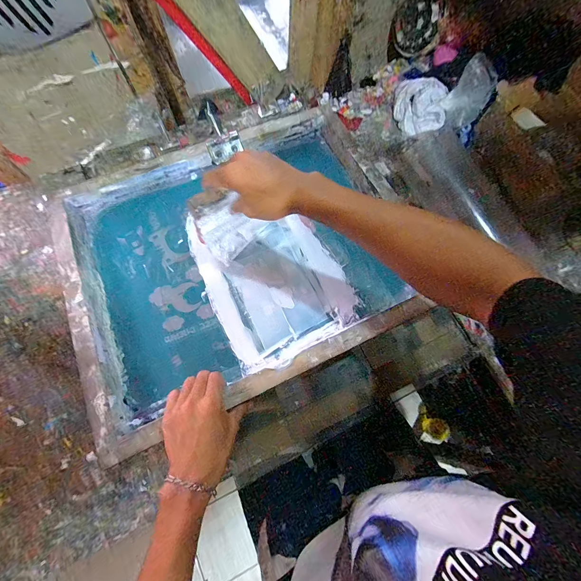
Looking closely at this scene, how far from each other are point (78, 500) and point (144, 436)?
6.55 inches

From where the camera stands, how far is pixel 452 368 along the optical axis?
0.473 metres

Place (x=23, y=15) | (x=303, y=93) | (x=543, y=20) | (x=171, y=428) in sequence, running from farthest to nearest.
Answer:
1. (x=303, y=93)
2. (x=543, y=20)
3. (x=23, y=15)
4. (x=171, y=428)

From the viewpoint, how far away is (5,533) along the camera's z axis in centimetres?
38.2

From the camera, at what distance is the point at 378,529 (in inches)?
10.27

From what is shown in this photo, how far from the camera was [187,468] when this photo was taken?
29.8cm

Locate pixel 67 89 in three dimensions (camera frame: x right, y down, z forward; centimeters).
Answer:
(-39.2, -35.2, 49.0)

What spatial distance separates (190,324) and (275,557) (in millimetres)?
358

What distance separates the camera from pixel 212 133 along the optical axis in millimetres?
516

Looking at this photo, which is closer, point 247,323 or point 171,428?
point 171,428

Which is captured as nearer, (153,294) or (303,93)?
(153,294)

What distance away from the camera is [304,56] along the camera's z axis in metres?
0.732

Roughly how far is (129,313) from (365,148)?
21.49 inches

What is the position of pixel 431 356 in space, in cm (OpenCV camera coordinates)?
(24.5, 11.5, 48.5)

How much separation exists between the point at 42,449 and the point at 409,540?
19.74 inches

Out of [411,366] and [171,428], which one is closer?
[171,428]

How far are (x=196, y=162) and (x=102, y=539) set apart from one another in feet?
1.989

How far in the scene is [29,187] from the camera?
1.745 ft

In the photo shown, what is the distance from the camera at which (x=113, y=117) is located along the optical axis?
0.551m

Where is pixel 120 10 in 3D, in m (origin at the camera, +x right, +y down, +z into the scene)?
(-0.265, -0.436, 0.436)

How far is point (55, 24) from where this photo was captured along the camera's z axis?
1.334 ft

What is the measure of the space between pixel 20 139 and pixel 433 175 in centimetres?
76.7

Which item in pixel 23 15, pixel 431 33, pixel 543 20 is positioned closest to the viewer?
pixel 23 15
